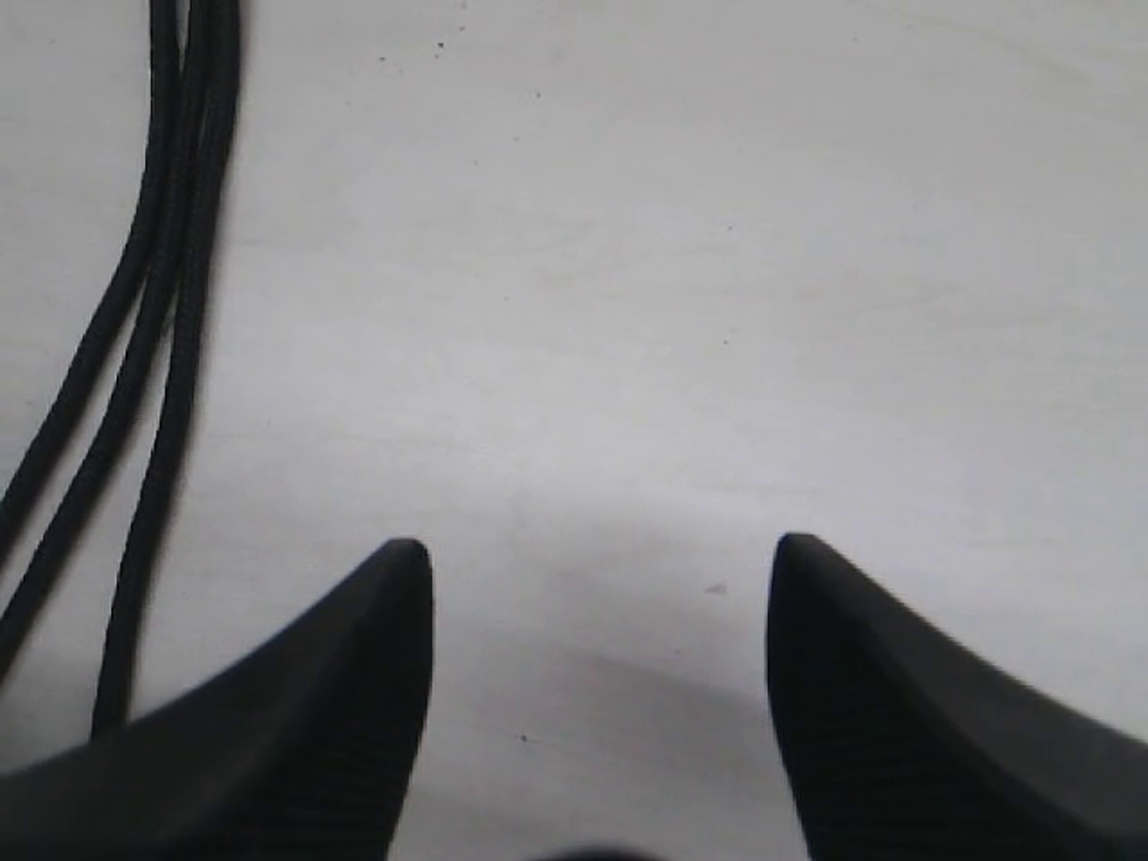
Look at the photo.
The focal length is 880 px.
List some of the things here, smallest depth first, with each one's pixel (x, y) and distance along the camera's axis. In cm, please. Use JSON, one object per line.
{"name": "black cord", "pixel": [164, 469], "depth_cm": 21.8}
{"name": "black cord", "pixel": [27, 485], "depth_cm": 22.0}
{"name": "black cord", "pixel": [110, 440], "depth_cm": 22.0}

